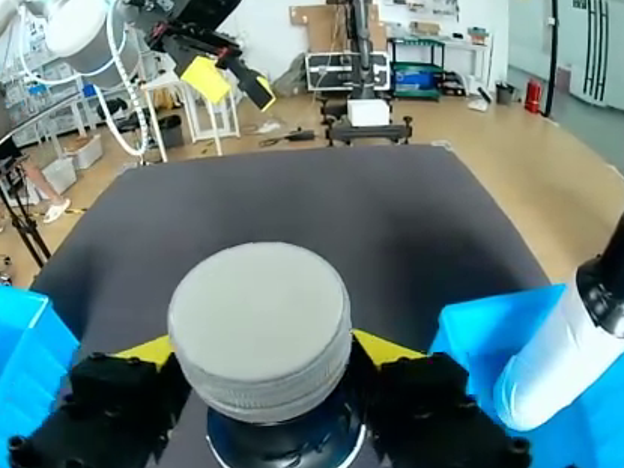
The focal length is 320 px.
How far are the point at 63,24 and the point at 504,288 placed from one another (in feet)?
2.120

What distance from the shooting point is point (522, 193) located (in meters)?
1.841

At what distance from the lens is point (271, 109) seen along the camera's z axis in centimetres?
327.5

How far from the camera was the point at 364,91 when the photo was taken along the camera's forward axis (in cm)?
227.7

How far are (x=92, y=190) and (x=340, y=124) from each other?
2102 millimetres

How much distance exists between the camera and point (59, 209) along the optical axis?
6.258ft

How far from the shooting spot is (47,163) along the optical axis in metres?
2.710

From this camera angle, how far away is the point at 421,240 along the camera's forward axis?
0.375 metres

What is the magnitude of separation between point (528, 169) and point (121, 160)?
11.785 feet

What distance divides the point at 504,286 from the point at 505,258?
51 millimetres

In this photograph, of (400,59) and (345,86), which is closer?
(345,86)

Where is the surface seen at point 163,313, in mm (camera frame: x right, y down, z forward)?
(-153, 85, 298)

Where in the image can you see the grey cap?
(260,330)

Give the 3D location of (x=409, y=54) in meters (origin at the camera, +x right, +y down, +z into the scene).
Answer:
(1.293, -2.248, 3.457)

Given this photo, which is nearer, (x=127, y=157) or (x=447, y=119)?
(x=127, y=157)

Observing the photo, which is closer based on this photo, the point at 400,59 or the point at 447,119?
the point at 447,119

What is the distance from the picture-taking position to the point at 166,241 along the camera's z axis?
39.1 cm

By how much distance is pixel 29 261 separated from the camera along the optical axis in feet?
4.830
